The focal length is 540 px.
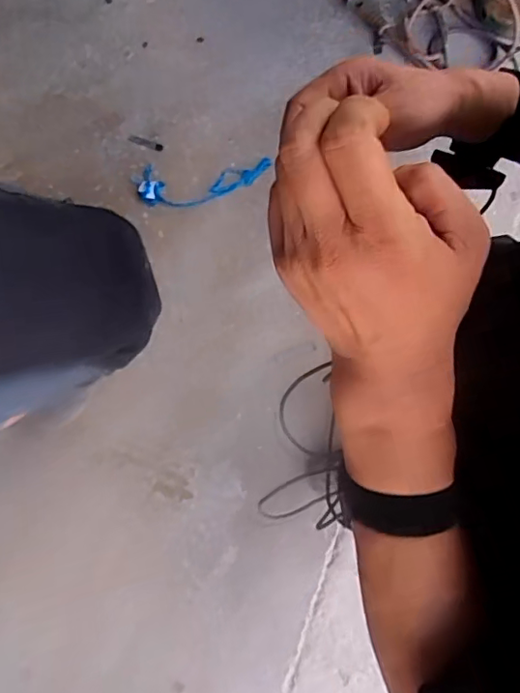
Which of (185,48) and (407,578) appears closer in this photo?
(407,578)

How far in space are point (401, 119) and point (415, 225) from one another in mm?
183

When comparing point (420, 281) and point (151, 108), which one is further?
point (151, 108)

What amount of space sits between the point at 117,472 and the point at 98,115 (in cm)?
106.0

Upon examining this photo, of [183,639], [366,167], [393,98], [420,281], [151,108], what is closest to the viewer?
[366,167]

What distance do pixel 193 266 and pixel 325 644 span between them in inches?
39.25

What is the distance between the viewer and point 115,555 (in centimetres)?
145.0

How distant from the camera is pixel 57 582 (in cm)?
144.0

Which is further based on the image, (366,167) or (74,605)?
(74,605)

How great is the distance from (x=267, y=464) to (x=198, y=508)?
0.657ft

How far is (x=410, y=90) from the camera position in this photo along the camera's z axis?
34.7 cm

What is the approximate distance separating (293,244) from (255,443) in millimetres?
1277

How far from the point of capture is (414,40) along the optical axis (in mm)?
1583

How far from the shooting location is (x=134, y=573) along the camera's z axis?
4.701 ft

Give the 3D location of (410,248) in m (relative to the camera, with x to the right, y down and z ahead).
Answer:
(0.061, -0.041, 0.210)

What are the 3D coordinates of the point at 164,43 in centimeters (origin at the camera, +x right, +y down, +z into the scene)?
(-30.4, -99.4, 165.3)

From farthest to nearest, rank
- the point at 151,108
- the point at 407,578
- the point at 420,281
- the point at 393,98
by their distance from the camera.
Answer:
the point at 151,108
the point at 393,98
the point at 407,578
the point at 420,281

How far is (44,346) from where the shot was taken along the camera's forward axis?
107.4 cm

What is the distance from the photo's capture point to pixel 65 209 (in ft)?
3.678

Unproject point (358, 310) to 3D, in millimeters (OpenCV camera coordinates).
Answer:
(44, -18, 234)

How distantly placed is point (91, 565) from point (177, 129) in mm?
1219

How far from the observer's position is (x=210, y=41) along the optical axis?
1.632m

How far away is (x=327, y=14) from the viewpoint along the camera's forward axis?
161.0 centimetres
